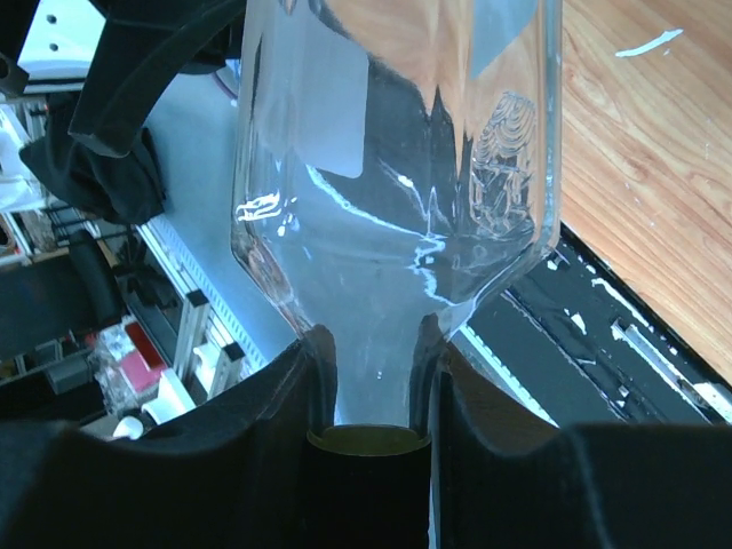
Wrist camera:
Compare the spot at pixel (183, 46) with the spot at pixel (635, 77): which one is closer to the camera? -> the spot at pixel (183, 46)
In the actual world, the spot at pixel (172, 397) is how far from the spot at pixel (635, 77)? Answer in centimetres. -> 94.5 centimetres
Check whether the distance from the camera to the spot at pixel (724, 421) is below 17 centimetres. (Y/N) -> N
